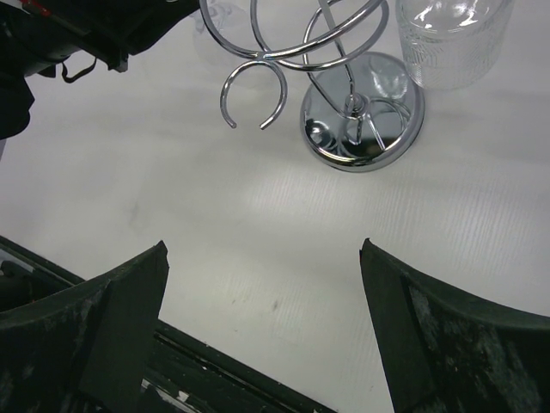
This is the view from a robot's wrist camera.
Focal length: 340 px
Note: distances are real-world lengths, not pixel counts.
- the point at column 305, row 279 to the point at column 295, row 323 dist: 6 cm
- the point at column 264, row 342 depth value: 43 cm
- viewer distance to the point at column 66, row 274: 60 cm
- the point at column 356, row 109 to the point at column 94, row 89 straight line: 51 cm
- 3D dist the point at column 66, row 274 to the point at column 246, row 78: 46 cm
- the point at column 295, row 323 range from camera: 42 cm
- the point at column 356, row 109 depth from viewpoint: 39 cm
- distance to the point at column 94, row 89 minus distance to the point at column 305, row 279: 22 cm
